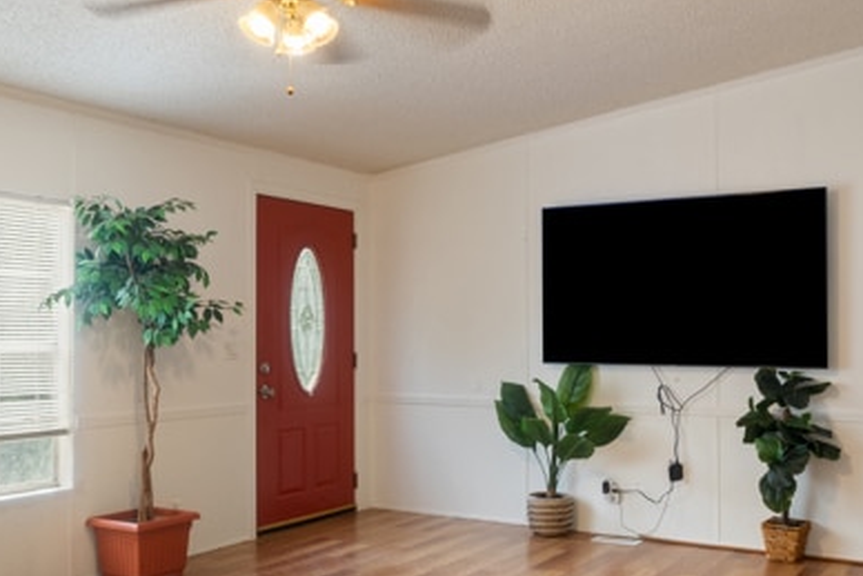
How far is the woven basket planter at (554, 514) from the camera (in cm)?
531.2
